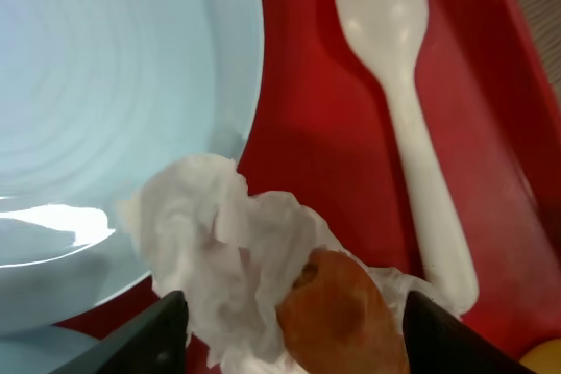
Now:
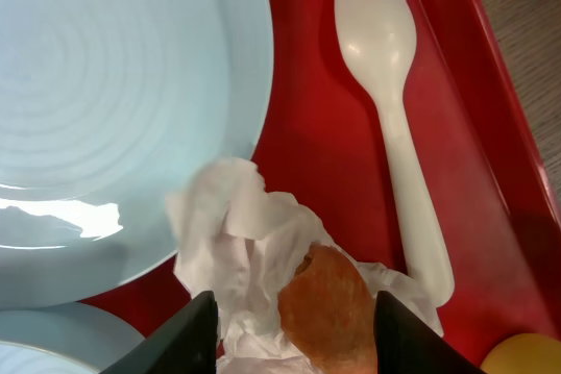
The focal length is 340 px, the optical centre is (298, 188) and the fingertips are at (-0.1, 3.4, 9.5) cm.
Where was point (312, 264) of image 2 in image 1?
[320, 272]
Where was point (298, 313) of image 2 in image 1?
[304, 329]
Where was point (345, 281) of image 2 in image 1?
[358, 291]
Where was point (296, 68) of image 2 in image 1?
[291, 50]
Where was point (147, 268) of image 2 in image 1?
[130, 283]
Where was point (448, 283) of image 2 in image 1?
[472, 289]
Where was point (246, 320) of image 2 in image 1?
[244, 339]
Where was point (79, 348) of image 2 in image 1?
out of view
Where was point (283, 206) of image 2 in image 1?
[281, 209]
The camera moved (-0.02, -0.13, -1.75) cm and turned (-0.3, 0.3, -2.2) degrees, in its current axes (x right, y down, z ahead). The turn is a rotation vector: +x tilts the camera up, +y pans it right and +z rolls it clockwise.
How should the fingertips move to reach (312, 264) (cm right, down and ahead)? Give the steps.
Same point in image 1: (320, 272)
Lens distortion: small
With the camera's turn undone = (320, 272) rotated by (0.3, -0.3, 2.2) degrees = (315, 271)
Parallax in y = 271 − 264 = 7 px, too small to triangulate
Depth ≈ 12.3 cm
Right of the camera = (x − centre x) × depth ÷ focal length = (312 − 298) × 12.3 ÷ 340 = 0.5 cm
Down from the camera = (y − centre y) × depth ÷ focal length = (264 − 188) × 12.3 ÷ 340 = 2.7 cm
From the fingertips = (right, down, depth) − fingertips = (0.5, 2.7, 12.3) − (-0.1, 3.4, 9.5) = (0.6, -0.7, 2.8) cm
Between the fingers? no
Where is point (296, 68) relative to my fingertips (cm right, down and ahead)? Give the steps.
Same point in image 1: (291, 50)
Lens distortion: small
With the camera's turn undone = (291, 50) rotated by (0.3, -0.3, 2.2) degrees = (295, 48)
Parallax in y = 48 − 68 = -20 px
Pixels from centre = 48 − 188 = -140 px
Depth = (focal length × move down − pixels from centre × move ahead) ÷ parallax = (340 × (-0.13) − (-140) × (-1.75)) ÷ (-20) = (-44.2 − 245) ÷ (-20) = -289.2 ÷ (-20) = 14.5 cm
Right of the camera = (x − centre x) × depth ÷ focal length = (296 − 298) × 14.5 ÷ 340 = -0.1 cm
Down from the camera = (y − centre y) × depth ÷ focal length = (68 − 188) × 14.5 ÷ 340 = -5.1 cm
From the fingertips = (right, down, depth) − fingertips = (-0.1, -5.1, 14.5) − (-0.1, 3.4, 9.5) = (0.0, -8.5, 5.0) cm
Between the fingers? no
